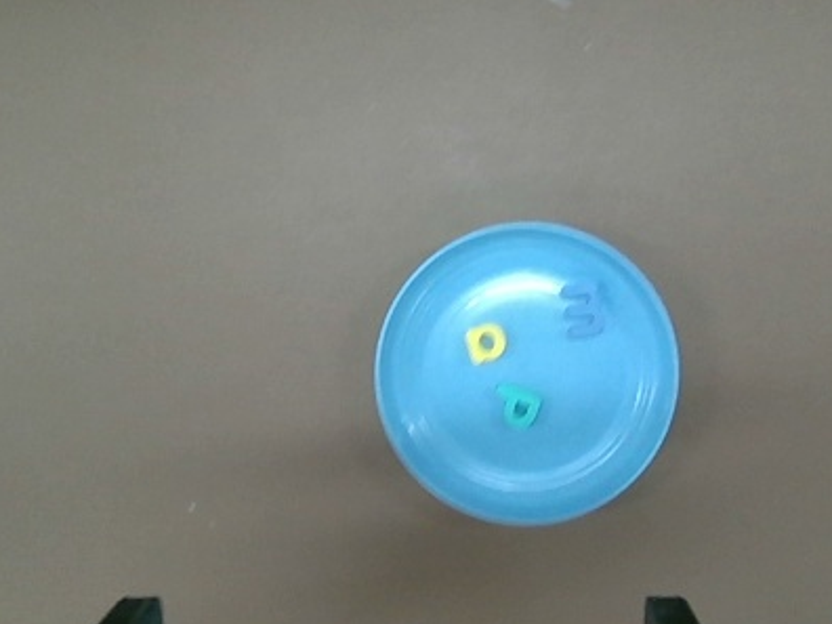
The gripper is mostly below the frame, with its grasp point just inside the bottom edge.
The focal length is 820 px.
Measured at the fingertips, my distance to the blue plate @ (528, 360) is 38.9 cm.
